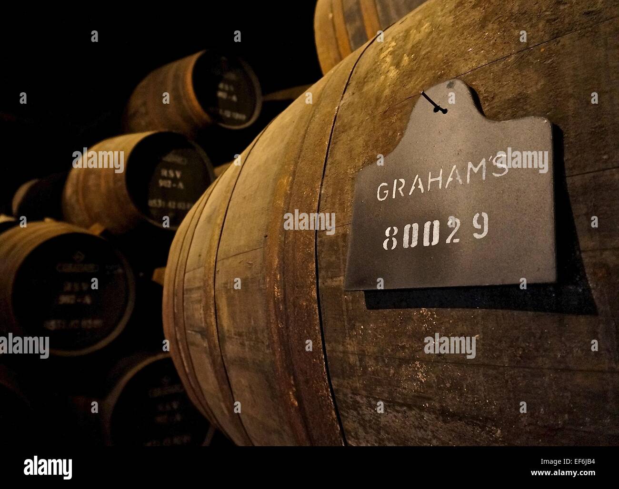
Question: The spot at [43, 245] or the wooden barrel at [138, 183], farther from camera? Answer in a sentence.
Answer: Depth comparison of the spot at [43, 245] and the wooden barrel at [138, 183]: the farther is the wooden barrel at [138, 183].

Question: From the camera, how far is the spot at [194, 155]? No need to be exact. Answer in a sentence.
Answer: Seen from the camera, the spot at [194, 155] lies at a depth of 403 centimetres.

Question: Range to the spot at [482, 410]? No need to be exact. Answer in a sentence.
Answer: The spot at [482, 410] is at a depth of 120 centimetres.

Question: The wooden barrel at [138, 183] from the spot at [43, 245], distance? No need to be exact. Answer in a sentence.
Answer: The vector from the wooden barrel at [138, 183] to the spot at [43, 245] has a length of 89 centimetres.

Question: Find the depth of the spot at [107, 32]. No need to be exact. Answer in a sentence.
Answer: The estimated depth of the spot at [107, 32] from the camera is 540 centimetres.

